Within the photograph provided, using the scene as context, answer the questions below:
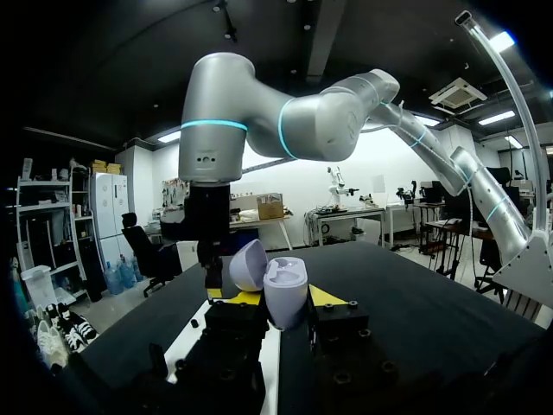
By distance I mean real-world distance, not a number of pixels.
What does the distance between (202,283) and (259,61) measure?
10.472 feet

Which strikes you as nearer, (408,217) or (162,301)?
(162,301)

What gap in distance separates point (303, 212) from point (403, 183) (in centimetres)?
209.3

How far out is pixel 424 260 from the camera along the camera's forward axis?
1993mm

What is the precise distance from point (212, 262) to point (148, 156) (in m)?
4.246

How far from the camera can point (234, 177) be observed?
0.230 m

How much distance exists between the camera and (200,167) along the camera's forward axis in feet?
0.648

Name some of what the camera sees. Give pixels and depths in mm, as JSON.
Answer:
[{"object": "case", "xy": [284, 290], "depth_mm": 94}]

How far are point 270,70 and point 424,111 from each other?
3.245 m

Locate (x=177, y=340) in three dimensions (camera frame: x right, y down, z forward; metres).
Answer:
(-0.168, 0.184, 0.190)

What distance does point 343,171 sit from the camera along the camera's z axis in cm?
307.6

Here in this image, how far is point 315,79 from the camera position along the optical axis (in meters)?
2.355

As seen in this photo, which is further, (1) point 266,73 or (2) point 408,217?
(2) point 408,217

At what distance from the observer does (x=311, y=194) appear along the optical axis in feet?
10.135

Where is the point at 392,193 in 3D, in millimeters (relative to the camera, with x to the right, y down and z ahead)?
(1983, -471, 3080)

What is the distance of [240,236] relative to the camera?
108.46 inches

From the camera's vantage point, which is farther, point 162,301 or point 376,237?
point 376,237

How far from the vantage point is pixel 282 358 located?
17.8 cm
